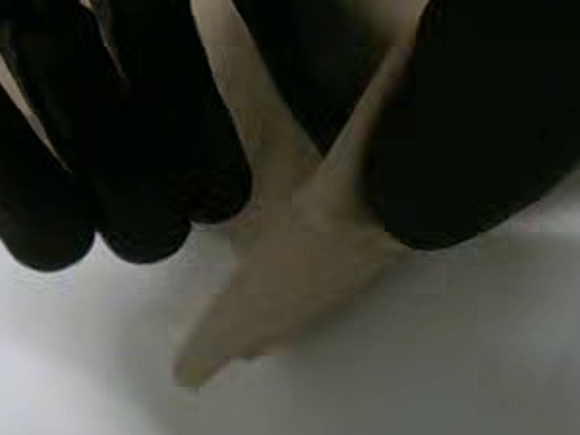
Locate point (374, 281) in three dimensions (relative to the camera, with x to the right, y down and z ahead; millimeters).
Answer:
(15, 12, 142)

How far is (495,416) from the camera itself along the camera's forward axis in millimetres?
112

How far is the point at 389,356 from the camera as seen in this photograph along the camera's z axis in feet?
0.423

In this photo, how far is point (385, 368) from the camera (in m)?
0.128

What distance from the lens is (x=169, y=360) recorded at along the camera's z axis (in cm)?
15.9

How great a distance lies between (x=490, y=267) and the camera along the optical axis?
5.14 inches

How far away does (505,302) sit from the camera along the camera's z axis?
4.91 inches

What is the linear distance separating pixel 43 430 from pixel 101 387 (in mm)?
17

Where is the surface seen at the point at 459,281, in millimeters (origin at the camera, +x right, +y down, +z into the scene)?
(29, 11, 132)

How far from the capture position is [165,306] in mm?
172

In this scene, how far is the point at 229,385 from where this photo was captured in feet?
0.473

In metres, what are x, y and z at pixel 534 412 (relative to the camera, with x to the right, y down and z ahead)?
(0.035, 0.028, 0.110)

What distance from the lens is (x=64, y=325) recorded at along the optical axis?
18.9cm
